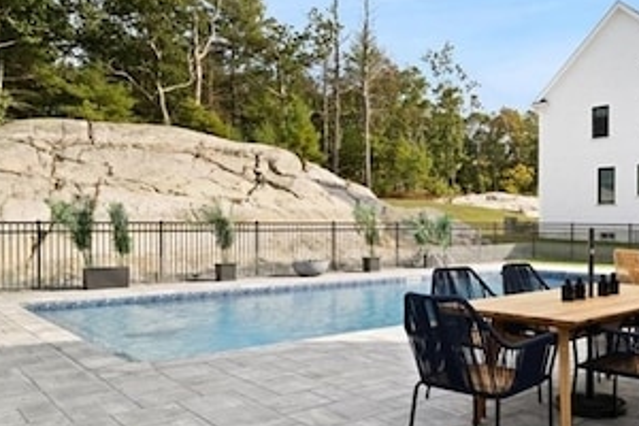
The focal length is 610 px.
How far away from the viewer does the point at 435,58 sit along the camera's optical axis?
36985 millimetres

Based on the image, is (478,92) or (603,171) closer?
(603,171)

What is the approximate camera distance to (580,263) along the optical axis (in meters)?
16.0

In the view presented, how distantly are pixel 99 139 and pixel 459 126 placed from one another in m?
22.6

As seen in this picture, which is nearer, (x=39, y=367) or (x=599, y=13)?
(x=39, y=367)

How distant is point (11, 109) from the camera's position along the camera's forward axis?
27489 millimetres

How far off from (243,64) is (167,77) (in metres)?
4.73

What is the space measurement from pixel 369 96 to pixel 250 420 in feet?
89.3

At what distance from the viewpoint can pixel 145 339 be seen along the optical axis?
8.89 meters

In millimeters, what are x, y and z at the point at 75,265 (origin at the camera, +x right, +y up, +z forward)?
(-4845, -1105, 13862)

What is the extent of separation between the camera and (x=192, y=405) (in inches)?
175

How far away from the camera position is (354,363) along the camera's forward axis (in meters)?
5.50

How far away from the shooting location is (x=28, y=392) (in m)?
5.03

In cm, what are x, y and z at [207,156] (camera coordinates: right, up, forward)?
(-319, 169, 1965)

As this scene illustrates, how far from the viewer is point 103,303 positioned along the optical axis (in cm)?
1094

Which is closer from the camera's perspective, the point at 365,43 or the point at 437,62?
the point at 365,43

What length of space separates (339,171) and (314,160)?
3995 mm

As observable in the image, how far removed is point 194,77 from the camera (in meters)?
30.4

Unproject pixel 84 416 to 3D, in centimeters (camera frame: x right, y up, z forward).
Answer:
(-149, -134, 435)

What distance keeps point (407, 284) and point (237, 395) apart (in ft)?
28.3

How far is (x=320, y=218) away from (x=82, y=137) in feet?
23.2

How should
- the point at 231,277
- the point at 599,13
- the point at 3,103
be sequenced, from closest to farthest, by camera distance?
the point at 231,277 < the point at 599,13 < the point at 3,103

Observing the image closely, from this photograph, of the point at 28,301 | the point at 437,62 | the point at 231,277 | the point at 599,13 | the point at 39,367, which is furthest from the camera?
the point at 437,62
